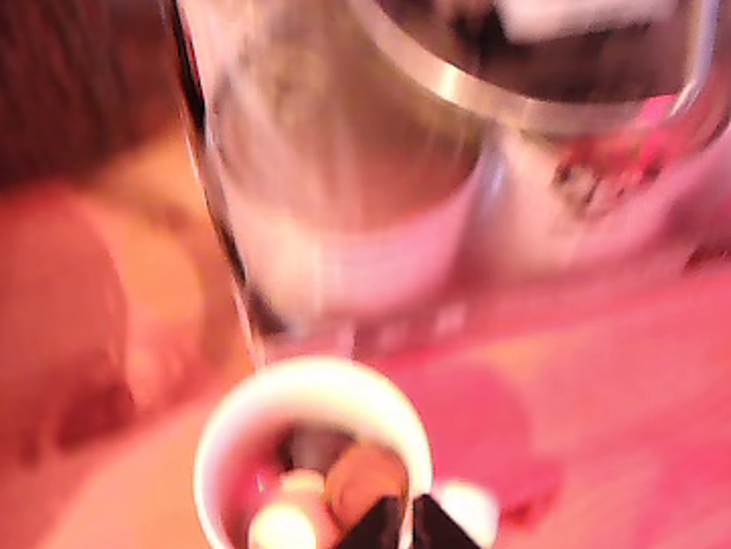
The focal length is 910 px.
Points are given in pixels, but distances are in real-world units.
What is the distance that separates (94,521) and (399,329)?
0.497 feet

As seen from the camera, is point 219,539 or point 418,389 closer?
point 219,539

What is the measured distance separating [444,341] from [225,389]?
0.332 feet

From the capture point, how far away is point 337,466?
0.34 meters

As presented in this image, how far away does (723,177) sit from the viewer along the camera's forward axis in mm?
383

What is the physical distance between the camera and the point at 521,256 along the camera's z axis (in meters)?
0.38

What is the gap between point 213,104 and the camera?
33.4cm

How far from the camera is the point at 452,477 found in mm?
394

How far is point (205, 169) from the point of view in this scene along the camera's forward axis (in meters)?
0.37

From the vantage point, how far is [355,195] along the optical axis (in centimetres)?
32.0

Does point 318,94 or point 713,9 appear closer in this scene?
point 713,9

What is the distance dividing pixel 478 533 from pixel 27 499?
0.631 ft

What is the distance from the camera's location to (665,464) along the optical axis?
402mm

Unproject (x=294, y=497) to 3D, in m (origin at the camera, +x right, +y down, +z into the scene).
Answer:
(-0.026, 0.080, 0.325)

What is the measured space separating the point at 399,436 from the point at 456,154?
103 millimetres

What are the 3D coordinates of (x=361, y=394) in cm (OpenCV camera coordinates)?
(-0.1, 4.4, 33.2)

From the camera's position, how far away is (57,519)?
37.8 cm

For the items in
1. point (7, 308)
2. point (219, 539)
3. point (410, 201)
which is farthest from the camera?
point (7, 308)

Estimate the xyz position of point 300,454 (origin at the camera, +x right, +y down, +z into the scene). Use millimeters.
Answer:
(-26, 72, 362)

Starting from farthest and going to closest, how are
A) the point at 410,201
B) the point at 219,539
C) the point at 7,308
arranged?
1. the point at 7,308
2. the point at 410,201
3. the point at 219,539

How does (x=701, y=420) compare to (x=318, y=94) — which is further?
(x=701, y=420)

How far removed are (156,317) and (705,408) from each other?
25.5 centimetres

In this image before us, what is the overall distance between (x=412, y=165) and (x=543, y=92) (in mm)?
57
